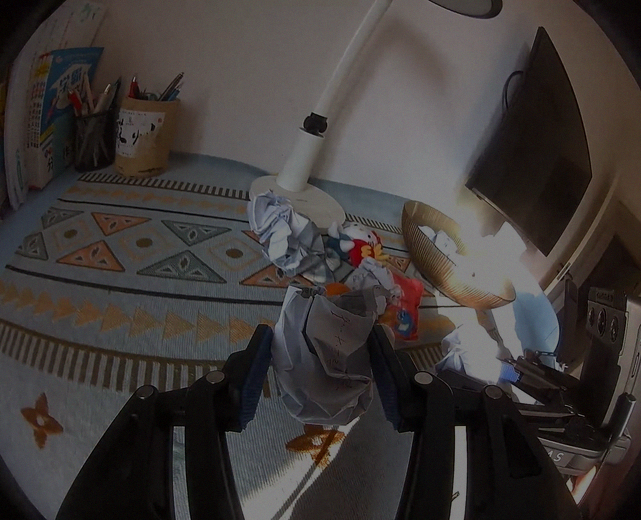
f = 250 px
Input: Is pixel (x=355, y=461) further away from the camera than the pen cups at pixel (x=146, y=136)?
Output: no
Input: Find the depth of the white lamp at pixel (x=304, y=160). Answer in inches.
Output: Maybe 14.1 inches.
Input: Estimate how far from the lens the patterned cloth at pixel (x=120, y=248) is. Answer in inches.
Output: Estimated at 7.4 inches.
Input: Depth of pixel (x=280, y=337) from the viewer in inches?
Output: The depth is 4.0 inches.
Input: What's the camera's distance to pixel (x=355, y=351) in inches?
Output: About 4.0 inches from the camera.
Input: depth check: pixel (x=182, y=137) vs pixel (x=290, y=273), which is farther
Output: I think pixel (x=182, y=137).
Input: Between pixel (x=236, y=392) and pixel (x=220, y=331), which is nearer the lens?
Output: Pixel (x=236, y=392) is nearer the lens.
